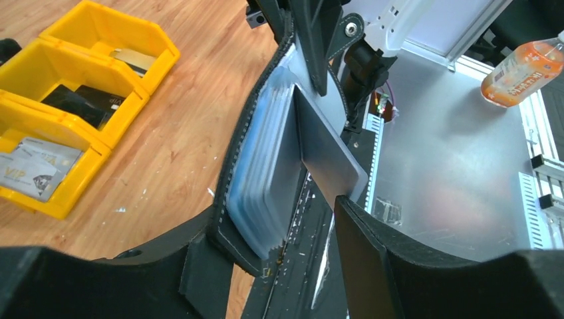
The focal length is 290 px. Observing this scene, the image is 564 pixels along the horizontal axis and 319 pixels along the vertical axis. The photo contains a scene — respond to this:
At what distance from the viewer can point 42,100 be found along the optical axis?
479 millimetres

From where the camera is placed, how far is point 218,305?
106mm

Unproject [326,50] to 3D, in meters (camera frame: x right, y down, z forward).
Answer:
(0.024, -0.070, 0.178)

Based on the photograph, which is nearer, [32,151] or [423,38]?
[32,151]

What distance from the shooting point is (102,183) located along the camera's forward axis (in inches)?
17.40

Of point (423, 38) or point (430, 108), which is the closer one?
point (430, 108)

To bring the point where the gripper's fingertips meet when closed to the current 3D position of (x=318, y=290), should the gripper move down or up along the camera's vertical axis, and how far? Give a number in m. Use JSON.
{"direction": "down", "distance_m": 0.175}

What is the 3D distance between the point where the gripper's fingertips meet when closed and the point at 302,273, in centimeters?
33.2

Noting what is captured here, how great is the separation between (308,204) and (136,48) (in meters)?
0.46

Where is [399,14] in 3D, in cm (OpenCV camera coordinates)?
(18.2, -24.1, 46.2)

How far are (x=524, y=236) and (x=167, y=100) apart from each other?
750mm

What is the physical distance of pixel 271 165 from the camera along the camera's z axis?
0.361 ft

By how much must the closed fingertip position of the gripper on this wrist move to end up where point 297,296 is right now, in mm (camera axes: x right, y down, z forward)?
(16, 180, 276)

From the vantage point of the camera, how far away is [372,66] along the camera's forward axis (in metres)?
0.52

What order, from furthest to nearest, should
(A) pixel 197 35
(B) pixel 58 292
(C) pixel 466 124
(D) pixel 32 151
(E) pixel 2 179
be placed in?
(C) pixel 466 124 > (A) pixel 197 35 > (D) pixel 32 151 > (E) pixel 2 179 > (B) pixel 58 292

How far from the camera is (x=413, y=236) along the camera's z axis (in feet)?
1.68

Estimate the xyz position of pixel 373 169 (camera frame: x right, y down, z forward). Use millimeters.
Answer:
(170, 14, 565)

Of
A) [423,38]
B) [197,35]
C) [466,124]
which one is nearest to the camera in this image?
[197,35]

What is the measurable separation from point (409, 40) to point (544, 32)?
180.2 cm

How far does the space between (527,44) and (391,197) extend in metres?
0.51

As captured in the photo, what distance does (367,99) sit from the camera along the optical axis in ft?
2.13

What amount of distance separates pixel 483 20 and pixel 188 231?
2.914 feet

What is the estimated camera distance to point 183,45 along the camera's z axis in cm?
61.8

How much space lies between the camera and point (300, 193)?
1.668 ft

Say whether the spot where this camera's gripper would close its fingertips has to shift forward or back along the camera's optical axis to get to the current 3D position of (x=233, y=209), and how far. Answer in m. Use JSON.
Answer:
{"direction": "back", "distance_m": 0.047}

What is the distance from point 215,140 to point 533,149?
0.76 meters

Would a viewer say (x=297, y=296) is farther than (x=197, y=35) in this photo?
No
